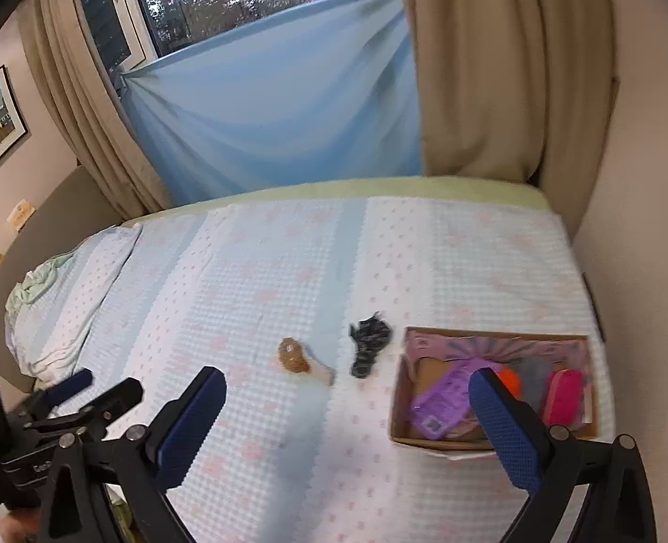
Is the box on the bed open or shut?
Open at the top
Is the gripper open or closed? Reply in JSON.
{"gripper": "open"}
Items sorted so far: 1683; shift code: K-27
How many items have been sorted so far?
1683 items
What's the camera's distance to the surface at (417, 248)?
0.590 m
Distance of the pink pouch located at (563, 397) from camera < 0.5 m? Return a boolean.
true
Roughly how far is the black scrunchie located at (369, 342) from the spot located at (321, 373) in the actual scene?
0.097 m
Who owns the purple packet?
I can't tell who owns it from a photo.
